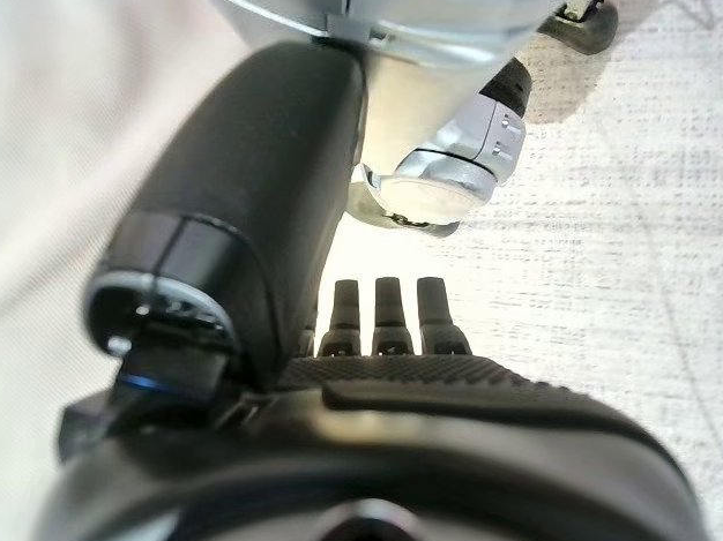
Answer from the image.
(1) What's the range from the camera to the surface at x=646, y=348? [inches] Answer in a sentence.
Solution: Measured from the camera, the surface at x=646, y=348 is 22.0 inches away.
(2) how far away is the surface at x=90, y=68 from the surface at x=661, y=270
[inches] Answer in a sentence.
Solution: Taking depth into account, the surface at x=661, y=270 and the surface at x=90, y=68 are 29.9 inches apart.
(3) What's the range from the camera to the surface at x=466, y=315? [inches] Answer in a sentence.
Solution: The estimated depth of the surface at x=466, y=315 from the camera is 24.1 inches.
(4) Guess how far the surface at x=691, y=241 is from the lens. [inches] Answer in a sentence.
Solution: Looking through the camera, the surface at x=691, y=241 is about 21.5 inches away.
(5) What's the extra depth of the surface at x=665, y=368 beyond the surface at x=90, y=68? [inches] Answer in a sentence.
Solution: Along the depth axis, the surface at x=665, y=368 lies beyond the surface at x=90, y=68 by 10.2 inches.
